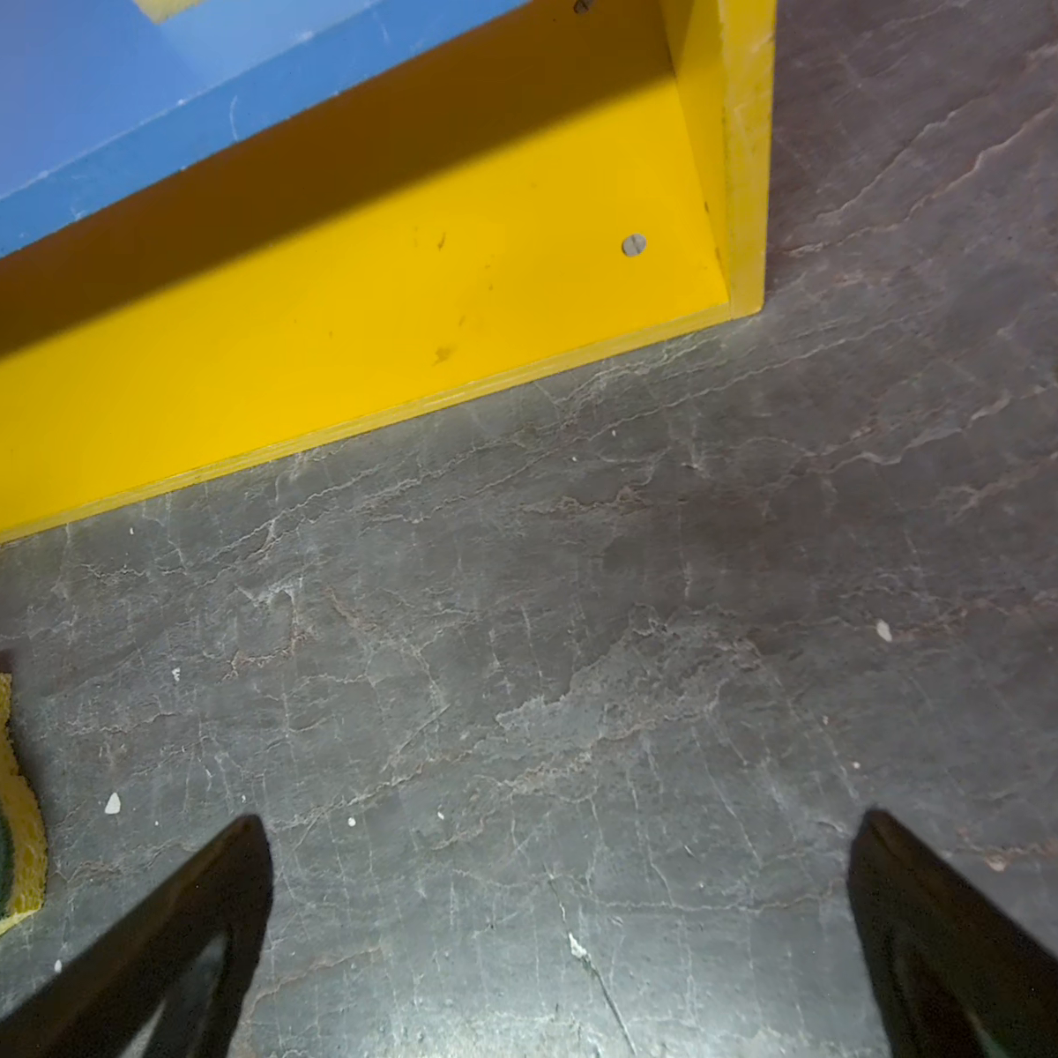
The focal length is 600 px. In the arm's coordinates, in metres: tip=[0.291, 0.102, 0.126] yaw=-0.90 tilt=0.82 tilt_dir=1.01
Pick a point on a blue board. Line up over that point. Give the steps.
Blue board: at (77, 97)
Where the gripper would land: (668, 784)
Error right in the picture ≈ -0.108 m
Error up in the picture ≈ 0.148 m
Picture right, in the arm's axes = (cos(yaw), sin(yaw)) = (cos(-0.90), sin(-0.90)) = (0.622, -0.783)
Picture up, in the arm's axes = (-sin(yaw), cos(yaw)) = (0.783, 0.622)
Move = error right × picture right + error up × picture up = -0.108 × (0.622, -0.783) + 0.148 × (0.783, 0.622) = (0.049, 0.177) m
Goal = tip + move = (0.291, 0.102) + (0.049, 0.177) = (0.340, 0.279) m
Length of the move = √(0.049² + 0.177²) = 0.184 m
Lined up already (within 0.02 m)? 0.184 ≥ 0.02, so no
